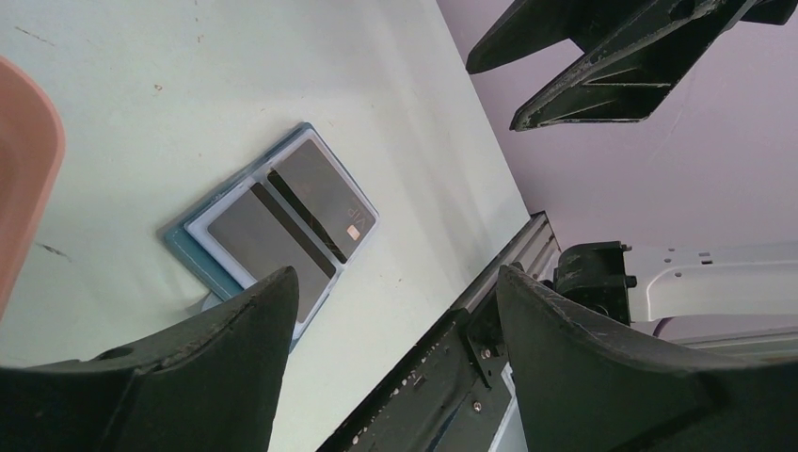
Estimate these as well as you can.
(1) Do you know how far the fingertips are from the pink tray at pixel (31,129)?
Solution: 16.5 centimeters
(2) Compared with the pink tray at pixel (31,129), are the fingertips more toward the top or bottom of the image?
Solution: bottom
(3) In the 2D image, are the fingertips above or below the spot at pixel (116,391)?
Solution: above
